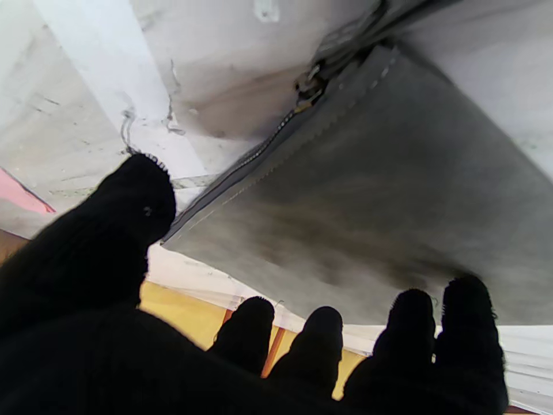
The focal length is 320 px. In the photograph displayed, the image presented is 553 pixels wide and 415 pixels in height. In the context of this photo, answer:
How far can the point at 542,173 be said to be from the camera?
95 millimetres

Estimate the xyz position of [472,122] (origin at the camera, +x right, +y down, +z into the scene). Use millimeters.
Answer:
(54, -23, 86)

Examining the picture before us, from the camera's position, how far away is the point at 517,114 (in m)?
0.084

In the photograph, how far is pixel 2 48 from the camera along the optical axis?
13.5cm

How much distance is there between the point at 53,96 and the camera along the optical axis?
0.501 feet

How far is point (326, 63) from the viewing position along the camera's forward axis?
9.0 cm

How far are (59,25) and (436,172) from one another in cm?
14.0

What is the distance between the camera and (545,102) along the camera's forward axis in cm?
7.8

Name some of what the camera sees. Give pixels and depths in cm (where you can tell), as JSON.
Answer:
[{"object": "marble table", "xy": [84, 74], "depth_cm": 13.1}, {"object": "grey pouch", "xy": [389, 196]}]

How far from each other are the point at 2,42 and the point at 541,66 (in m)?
0.190

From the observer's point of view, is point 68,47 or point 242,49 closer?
point 242,49

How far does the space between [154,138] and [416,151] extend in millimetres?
118

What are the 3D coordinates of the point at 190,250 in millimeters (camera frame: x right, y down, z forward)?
(-69, 34, 253)

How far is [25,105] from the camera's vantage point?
168 mm

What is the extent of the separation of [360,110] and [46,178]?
261mm

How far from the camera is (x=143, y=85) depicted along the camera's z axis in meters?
0.125

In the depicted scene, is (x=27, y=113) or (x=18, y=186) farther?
(x=18, y=186)

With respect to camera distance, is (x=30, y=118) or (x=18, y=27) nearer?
(x=18, y=27)
